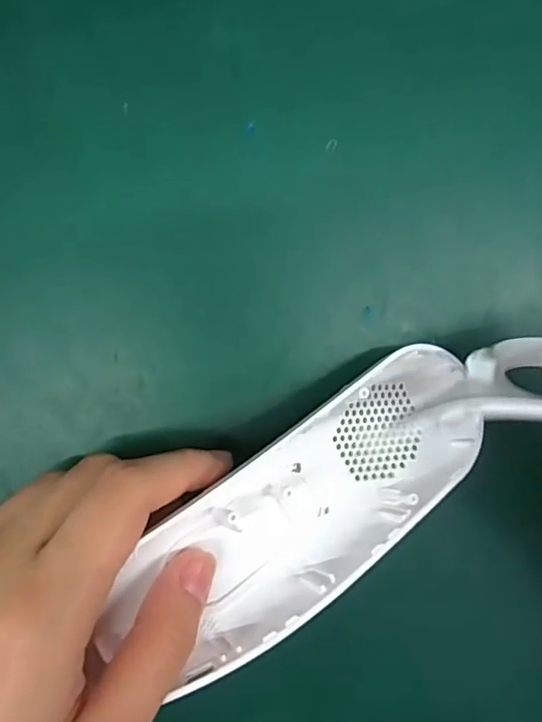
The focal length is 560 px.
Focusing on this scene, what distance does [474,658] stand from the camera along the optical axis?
0.822 ft

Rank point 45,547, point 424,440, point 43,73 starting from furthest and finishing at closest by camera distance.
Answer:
point 43,73, point 424,440, point 45,547

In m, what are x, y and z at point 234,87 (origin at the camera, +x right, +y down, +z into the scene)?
(-0.025, -0.186, 0.376)

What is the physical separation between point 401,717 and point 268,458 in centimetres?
14.2

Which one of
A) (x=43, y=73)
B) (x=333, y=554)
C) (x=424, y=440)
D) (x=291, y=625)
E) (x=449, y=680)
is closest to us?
(x=291, y=625)

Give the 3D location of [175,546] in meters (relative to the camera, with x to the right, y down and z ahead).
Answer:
(-0.031, 0.060, 0.182)

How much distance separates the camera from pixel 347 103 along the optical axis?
0.37m

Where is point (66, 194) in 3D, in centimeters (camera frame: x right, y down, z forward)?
(-13.0, -10.5, 34.8)

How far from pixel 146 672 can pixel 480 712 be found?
0.540 feet

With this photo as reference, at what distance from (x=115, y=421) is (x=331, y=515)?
87 mm

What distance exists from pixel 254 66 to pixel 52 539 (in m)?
0.34

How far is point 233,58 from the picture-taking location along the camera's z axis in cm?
37.1

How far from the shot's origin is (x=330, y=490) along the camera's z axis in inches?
8.02

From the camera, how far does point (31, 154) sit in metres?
0.33

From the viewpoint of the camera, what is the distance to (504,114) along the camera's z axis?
12.86 inches

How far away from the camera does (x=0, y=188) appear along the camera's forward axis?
0.32 m

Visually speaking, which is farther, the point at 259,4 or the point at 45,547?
the point at 259,4

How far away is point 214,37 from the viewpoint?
0.37m

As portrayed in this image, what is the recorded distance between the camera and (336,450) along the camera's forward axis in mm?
206

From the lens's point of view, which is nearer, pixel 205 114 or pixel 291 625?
pixel 291 625

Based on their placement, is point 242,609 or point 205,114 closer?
point 242,609

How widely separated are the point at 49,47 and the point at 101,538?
0.31 metres

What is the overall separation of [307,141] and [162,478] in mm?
292
